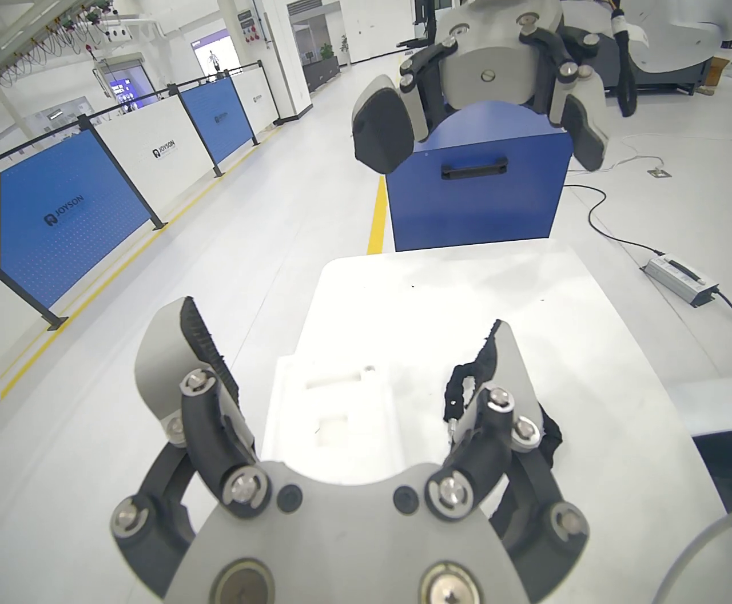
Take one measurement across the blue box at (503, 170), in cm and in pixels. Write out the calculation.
Actual size ≈ 40.6 cm
Opposite edges: (387, 181), (568, 164)
Size in the image = √((568 - 387)² + (181 - 164)²) = 182 px
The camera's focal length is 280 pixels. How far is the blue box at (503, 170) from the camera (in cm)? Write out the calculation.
Distance from the camera = focal length × actual size / size in the image = 280 × 40.6 / 182 = 62.5 cm
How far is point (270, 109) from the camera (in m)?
5.237
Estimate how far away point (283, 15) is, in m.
4.597
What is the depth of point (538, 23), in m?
0.134
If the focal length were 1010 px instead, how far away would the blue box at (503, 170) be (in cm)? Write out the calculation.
Distance from the camera = focal length × actual size / size in the image = 1010 × 40.6 / 182 = 225.3 cm
